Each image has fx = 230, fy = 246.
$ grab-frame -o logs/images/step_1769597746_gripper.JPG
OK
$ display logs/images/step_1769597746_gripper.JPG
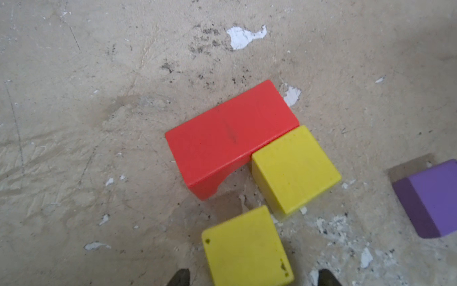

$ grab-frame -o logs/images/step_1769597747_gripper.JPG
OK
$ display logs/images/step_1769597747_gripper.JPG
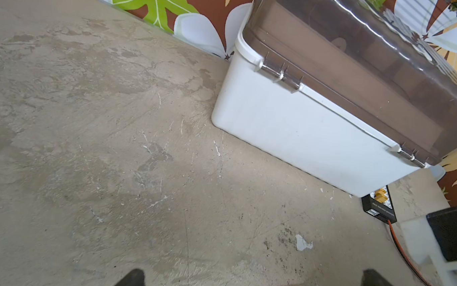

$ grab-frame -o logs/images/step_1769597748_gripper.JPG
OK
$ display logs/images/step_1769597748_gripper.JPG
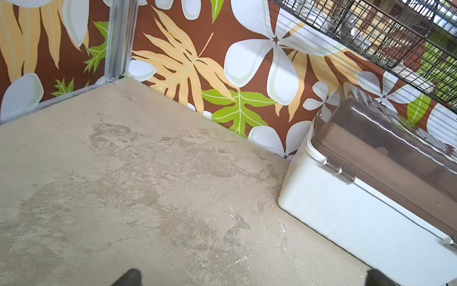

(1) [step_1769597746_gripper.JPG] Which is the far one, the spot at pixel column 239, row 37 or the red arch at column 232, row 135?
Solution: the spot at pixel column 239, row 37
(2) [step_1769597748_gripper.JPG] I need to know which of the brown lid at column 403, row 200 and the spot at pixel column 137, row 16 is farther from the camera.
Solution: the spot at pixel column 137, row 16
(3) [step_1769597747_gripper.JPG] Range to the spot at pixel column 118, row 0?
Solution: 17.7 in
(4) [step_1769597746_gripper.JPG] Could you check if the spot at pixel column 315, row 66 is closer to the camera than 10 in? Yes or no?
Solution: yes
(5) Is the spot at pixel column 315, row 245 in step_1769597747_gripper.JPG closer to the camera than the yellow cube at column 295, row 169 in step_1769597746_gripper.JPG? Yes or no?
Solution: no
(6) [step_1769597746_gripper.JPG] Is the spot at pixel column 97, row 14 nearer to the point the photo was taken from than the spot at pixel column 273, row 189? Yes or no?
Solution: no
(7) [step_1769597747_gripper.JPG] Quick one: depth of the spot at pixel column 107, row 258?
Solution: 8.4 in
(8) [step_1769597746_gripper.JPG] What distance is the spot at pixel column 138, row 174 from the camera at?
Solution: 5.4 in
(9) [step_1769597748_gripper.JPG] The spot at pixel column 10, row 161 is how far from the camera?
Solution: 12.0 in
